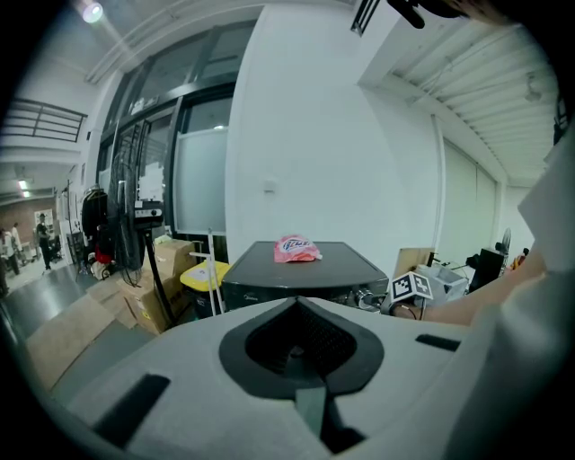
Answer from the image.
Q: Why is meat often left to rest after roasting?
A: Resting helps the meat keep its juices when it is cut.
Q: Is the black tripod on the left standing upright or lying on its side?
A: The tripod is standing upright.
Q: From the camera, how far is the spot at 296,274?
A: roughly 18.6 inches
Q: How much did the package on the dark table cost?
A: Can't tell from the photo.
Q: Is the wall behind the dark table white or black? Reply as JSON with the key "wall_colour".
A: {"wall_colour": "white"}
